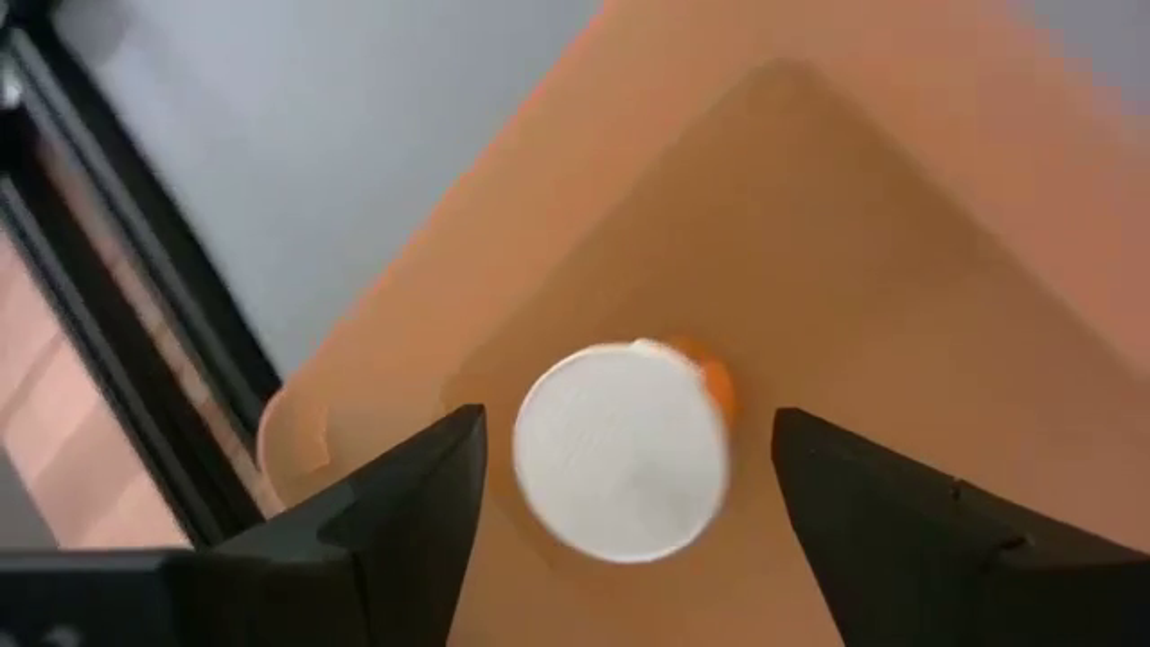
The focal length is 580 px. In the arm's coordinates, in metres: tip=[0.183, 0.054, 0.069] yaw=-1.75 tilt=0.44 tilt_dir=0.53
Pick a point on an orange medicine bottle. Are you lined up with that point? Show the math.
Orange medicine bottle: at (626, 448)
Going straight down, the gripper lands at: (648, 417)
Error right in the picture ≈ -0.005 m
Error up in the picture ≈ -0.007 m
Picture right, in the arm's axes = (cos(yaw), sin(yaw)) = (cos(-1.75), sin(-1.75)) = (-0.178, -0.984)
Picture up, in the arm's axes = (-sin(yaw), cos(yaw)) = (0.984, -0.178)
Move = error right × picture right + error up × picture up = -0.005 × (-0.178, -0.984) + (-0.007) × (0.984, -0.178) = (-0.006, 0.006) m
Target = tip + move = (0.183, 0.054) + (-0.006, 0.006) = (0.177, 0.060) m
Distance to move = √((-0.006)² + 0.006²) = 0.008 m
Lined up (within 0.02 m)? 0.008 < 0.02, so yes
